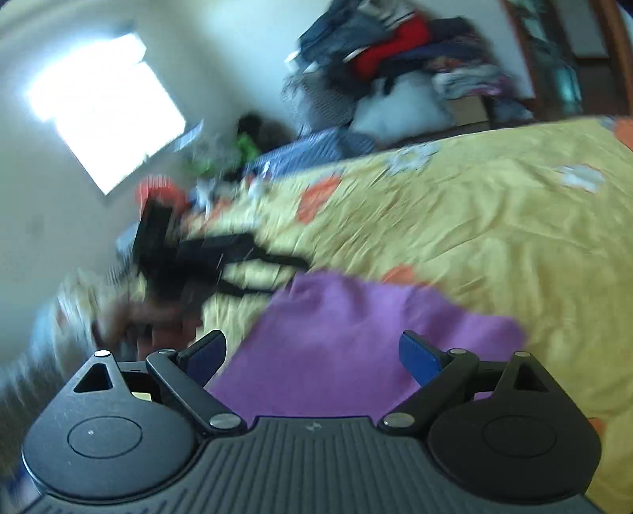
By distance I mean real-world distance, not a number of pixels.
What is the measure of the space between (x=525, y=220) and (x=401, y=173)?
235mm

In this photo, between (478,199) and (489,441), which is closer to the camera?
(489,441)

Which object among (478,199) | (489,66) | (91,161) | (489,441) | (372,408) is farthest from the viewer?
(91,161)

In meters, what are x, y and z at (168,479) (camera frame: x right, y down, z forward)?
(-0.025, 0.037, 0.036)

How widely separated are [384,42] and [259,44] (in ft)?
4.587

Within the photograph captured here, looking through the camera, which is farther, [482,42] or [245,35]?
[245,35]

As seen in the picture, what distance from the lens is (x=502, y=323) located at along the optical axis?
164mm

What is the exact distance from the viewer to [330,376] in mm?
204

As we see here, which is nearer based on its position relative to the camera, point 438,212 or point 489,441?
point 489,441

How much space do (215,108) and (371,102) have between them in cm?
177.0

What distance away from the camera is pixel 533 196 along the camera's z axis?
0.242 m

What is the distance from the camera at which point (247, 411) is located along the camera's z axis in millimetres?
207

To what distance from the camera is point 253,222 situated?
0.621 metres

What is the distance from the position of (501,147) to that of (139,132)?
266.1 cm

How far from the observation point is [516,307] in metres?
0.183

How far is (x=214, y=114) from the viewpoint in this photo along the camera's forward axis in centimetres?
257.6

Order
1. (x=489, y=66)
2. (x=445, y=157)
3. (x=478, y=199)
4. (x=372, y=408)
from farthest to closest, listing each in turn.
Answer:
(x=489, y=66), (x=445, y=157), (x=478, y=199), (x=372, y=408)

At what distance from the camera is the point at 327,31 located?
1452 mm

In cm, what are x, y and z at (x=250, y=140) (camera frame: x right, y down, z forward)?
(-56.4, -113.1, 247.2)

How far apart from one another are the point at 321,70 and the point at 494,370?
1.871 m

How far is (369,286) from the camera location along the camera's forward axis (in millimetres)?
278

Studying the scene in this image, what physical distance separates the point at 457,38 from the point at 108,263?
9.361 ft

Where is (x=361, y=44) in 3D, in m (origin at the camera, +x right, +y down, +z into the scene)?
(0.274, -1.251, 1.314)
